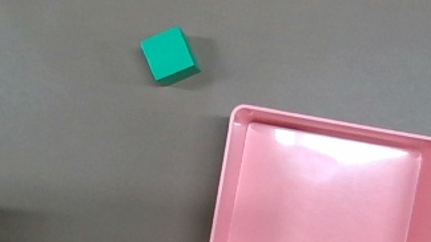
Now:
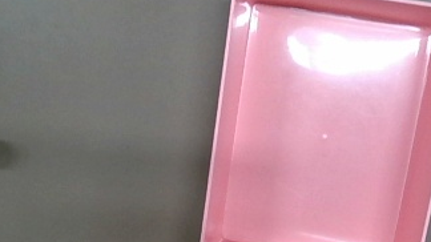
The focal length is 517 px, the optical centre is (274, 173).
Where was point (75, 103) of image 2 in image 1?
[69, 212]
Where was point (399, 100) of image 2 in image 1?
[389, 217]
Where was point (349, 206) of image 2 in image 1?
out of view
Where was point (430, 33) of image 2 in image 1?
[418, 156]
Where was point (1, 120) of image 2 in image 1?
out of view
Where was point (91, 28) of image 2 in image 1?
[90, 140]
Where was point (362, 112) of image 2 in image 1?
[353, 228]
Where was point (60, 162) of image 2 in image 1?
out of view
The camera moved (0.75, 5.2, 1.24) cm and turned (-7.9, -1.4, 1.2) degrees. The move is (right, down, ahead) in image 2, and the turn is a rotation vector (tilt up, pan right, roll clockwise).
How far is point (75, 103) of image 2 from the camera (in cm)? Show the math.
Same point in image 1: (69, 212)
Lens distortion: small
Without the rotation = (69, 212) rotated by (7.9, 1.4, -1.2) degrees = (84, 145)
Shift in y = 145 - 103 = 42 px
Pixels from centre = 145 - 173 = -28 px
Depth = (focal length * move down - pixels from centre * move ahead) / shift = (517 * 5.2 - (-28) * 1.24) / 42 = (2688.4 - (-34.72)) / 42 = 2723.12 / 42 = 64.8 cm
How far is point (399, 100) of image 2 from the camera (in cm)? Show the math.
Same point in image 1: (389, 217)
Lens distortion: small
Without the rotation = (389, 217) rotated by (7.9, 1.4, -1.2) degrees = (402, 143)
Shift in y = 143 - 100 = 43 px
Pixels from centre = 143 - 173 = -30 px
Depth = (focal length * move down - pixels from centre * move ahead) / shift = (517 * 5.2 - (-30) * 1.24) / 43 = (2688.4 - (-37.2)) / 43 = 2725.6 / 43 = 63.4 cm
